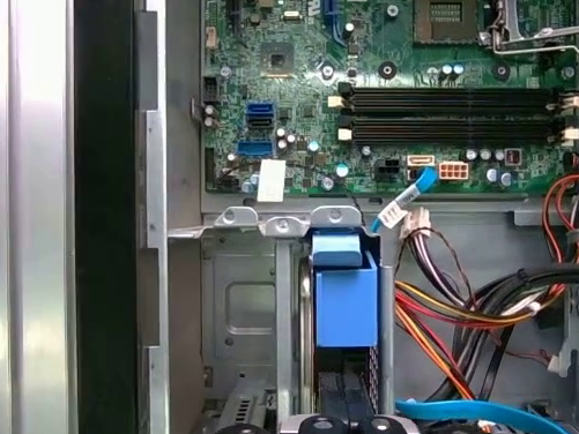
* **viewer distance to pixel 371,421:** 11.6 cm
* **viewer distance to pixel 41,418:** 32.3 cm
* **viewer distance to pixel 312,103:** 29.9 cm
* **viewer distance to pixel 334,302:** 15.8 cm
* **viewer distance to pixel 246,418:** 26.8 cm
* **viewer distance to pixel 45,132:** 32.4 cm
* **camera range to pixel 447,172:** 28.7 cm
